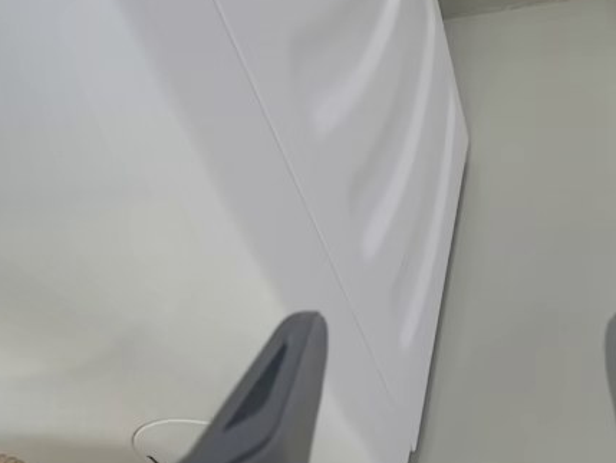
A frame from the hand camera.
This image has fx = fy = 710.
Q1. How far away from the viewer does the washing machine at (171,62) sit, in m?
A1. 0.258m

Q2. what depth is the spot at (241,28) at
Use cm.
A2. 30.0cm

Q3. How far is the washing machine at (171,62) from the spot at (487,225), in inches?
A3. 16.9in

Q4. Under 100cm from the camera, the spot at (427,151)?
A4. yes

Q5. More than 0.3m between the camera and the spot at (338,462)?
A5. yes

